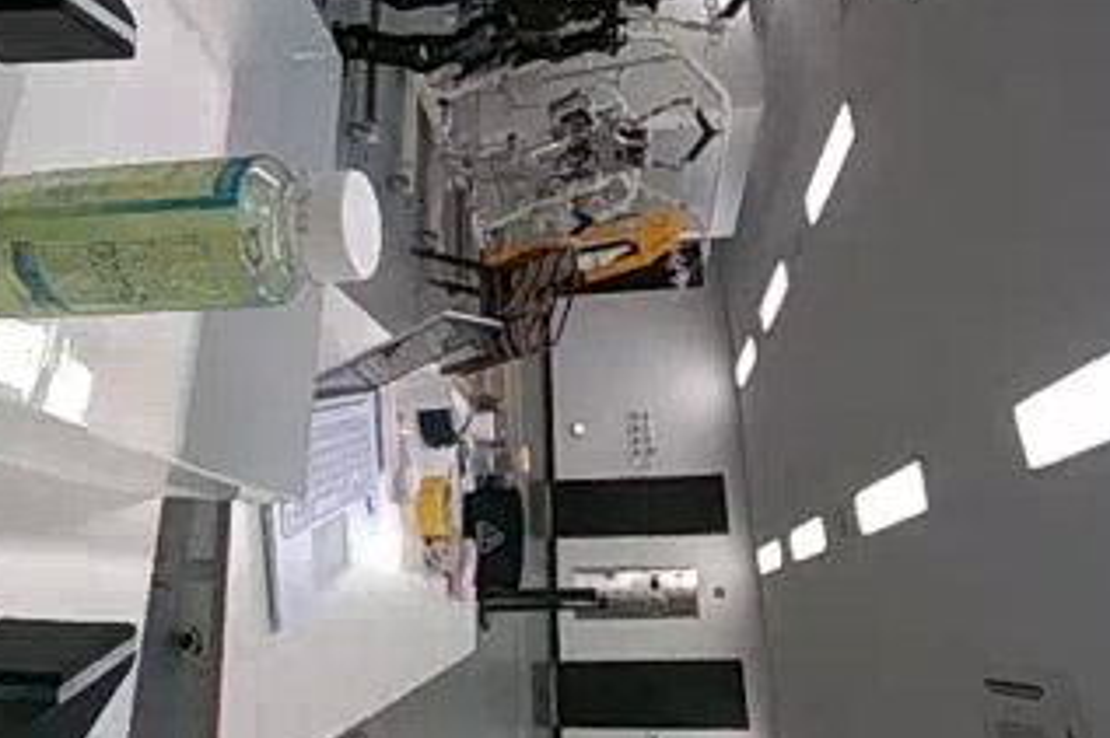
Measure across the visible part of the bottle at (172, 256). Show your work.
Physical size ~ 5.2 cm
Edges: (168, 162), (175, 309)
Apparent size = sqrt((175 - 168)**2 + (309 - 162)**2) = 147 px
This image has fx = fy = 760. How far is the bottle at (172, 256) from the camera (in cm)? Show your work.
Distance = focal length * physical size / apparent size = 760 * 5.2 / 147 = 26.9 cm
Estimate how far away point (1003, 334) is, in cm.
331.3
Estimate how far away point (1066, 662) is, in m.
2.855
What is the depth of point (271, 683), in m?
0.796
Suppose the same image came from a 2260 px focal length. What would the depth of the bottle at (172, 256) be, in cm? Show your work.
Distance = focal length * physical size / apparent size = 2260 * 5.2 / 147 = 79.9 cm
